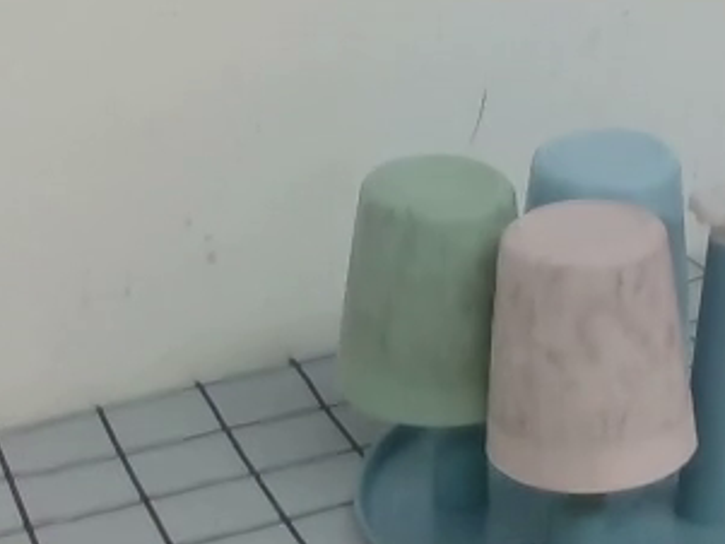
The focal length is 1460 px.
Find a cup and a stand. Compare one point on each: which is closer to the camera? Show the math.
Cup: pixel (586, 340), depth ≈ 48.7 cm
Stand: pixel (408, 516), depth ≈ 61.3 cm
Compare the depths: 48.7 < 61.3
Closer: cup
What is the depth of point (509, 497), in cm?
62.1
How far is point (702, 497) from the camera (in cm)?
60.1
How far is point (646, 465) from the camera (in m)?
0.507
